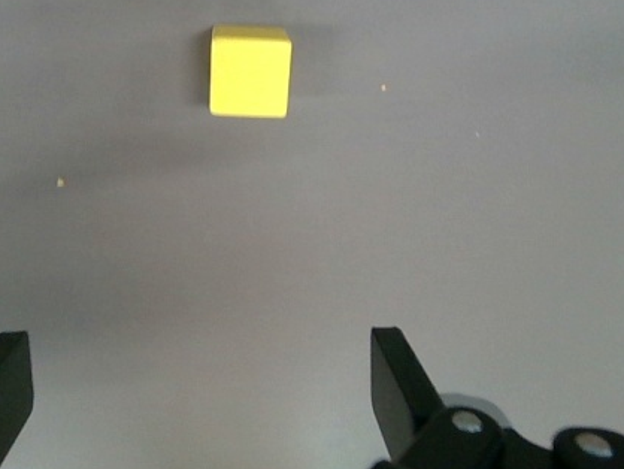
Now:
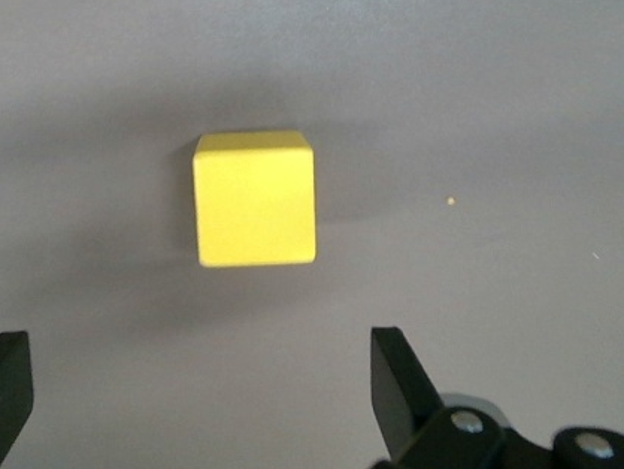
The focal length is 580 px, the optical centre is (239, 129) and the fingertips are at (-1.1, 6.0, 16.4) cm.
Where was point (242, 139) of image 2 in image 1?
[244, 31]
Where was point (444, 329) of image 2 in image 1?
[367, 173]
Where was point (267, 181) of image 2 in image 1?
[259, 60]
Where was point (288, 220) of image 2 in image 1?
[271, 90]
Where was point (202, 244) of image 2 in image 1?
[212, 98]
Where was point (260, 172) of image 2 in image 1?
[255, 54]
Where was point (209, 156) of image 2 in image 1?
[221, 40]
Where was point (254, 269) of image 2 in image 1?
[245, 119]
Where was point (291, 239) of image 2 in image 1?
[272, 102]
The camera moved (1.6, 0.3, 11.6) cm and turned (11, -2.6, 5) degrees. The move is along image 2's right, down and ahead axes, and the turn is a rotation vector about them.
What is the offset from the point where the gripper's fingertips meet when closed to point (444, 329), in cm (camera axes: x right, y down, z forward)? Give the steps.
In image 1: (367, 173)
Lens distortion: small
Corrected for the turn = (367, 173) rotated by (-11, 2.6, -5) degrees = (408, 276)
Parallax in y = 276 − 329 = -53 px
Pixels from centre = 276 − 129 = 147 px
Depth = (focal length × move down − pixels from centre × move ahead) ÷ parallax = (580 × 0.3 − 147 × 11.6) ÷ (-53) = (174 − 1705.2) ÷ (-53) = -1531.2 ÷ (-53) = 28.9 cm
Right of the camera = (x − centre x) × depth ÷ focal length = (444 − 239) × 28.9 ÷ 580 = 10.2 cm
Down from the camera = (y − centre y) × depth ÷ focal length = (329 − 129) × 28.9 ÷ 580 = 10.0 cm
From the fingertips = (right, down, depth) − fingertips = (10.2, 10.0, 28.9) − (-1.1, 6.0, 16.4) = (11.3, 4.0, 12.5) cm
Between the fingers? no
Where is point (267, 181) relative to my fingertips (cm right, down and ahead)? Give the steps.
In image 1: (259, 60)
Lens distortion: small
Corrected for the turn = (259, 60) rotated by (-11, 2.6, -5) degrees = (284, 169)
Parallax in x = 284 − 267 = 17 px
Pixels from centre = 284 − 239 = 45 px
Depth = (focal length × move right − pixels from centre × move ahead) ÷ parallax = (580 × 1.6 − 45 × 11.6) ÷ 17 = (928 − 522) ÷ 17 = 406 ÷ 17 = 23.9 cm
Right of the camera = (x − centre x) × depth ÷ focal length = (267 − 239) × 23.9 ÷ 580 = 1.2 cm
Down from the camera = (y − centre y) × depth ÷ focal length = (181 − 129) × 23.9 ÷ 580 = 2.1 cm
From the fingertips = (right, down, depth) − fingertips = (1.2, 2.1, 23.9) − (-1.1, 6.0, 16.4) = (2.3, -3.9, 7.5) cm
Between the fingers? no
